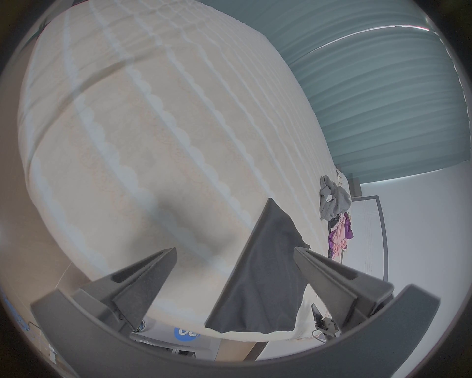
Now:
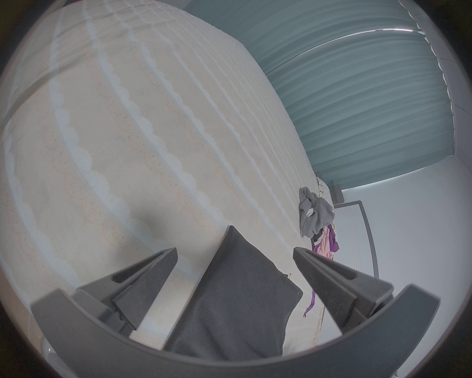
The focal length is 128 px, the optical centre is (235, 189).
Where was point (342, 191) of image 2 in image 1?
[360, 185]
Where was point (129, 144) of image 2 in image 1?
[213, 131]
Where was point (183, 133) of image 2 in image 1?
[243, 126]
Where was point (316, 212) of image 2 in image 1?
[334, 199]
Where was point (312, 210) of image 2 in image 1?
[331, 196]
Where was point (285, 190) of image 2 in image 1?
[308, 176]
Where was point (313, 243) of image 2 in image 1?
[330, 228]
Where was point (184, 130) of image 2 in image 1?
[243, 123]
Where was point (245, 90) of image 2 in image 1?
[275, 86]
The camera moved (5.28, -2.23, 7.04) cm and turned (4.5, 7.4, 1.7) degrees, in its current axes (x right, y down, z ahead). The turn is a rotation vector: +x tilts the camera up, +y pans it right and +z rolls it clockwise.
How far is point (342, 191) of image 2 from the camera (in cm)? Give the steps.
Same point in image 1: (360, 185)
Lens distortion: too large to triangulate
Depth ≈ 142.8 cm
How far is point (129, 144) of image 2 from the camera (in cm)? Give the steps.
Same point in image 1: (213, 131)
Lens distortion: too large to triangulate
Depth ≈ 10.4 cm
